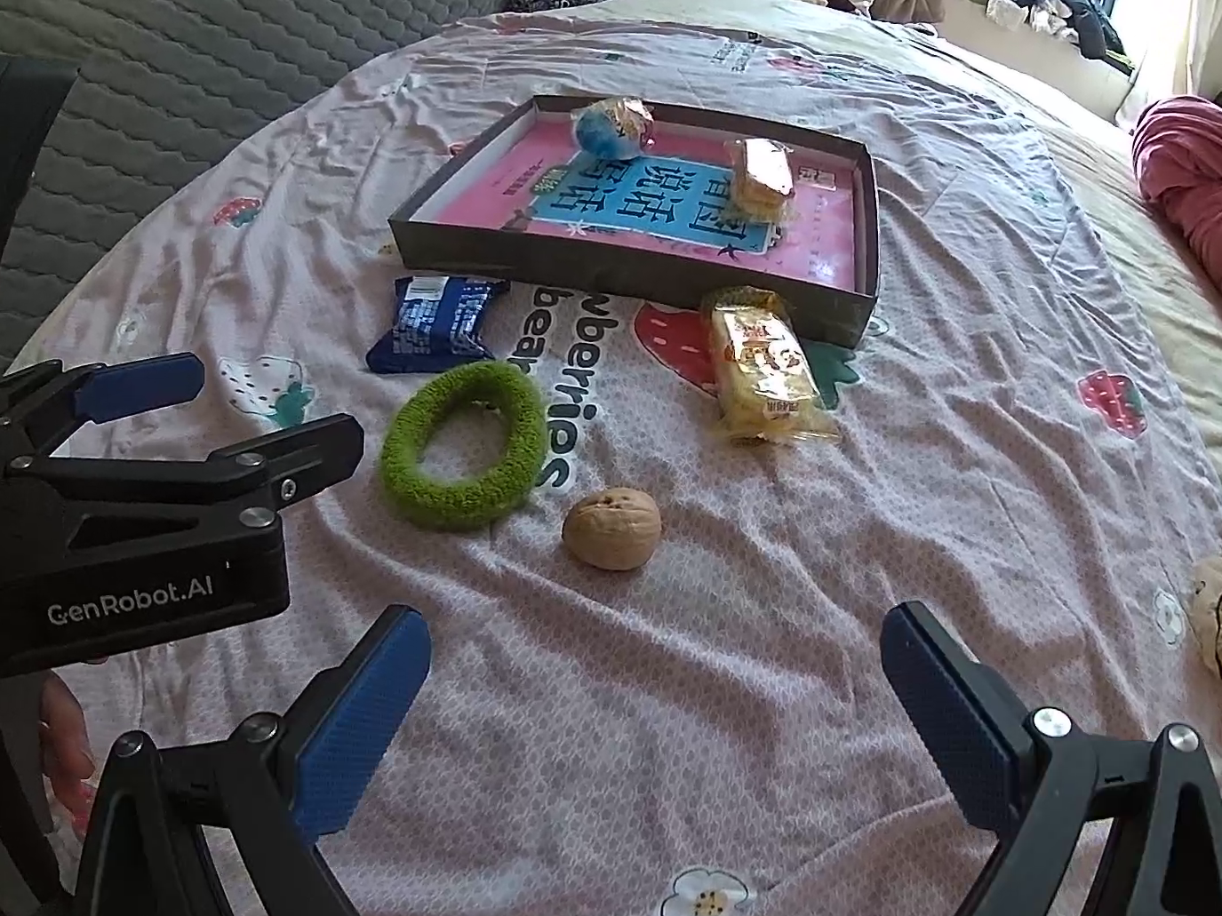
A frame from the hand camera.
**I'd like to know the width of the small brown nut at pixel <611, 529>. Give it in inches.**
About 1.4 in

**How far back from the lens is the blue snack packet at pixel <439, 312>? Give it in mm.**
About 269 mm

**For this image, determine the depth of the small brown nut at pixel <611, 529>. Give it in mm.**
About 185 mm

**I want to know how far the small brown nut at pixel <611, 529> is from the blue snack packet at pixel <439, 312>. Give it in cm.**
About 16.6 cm

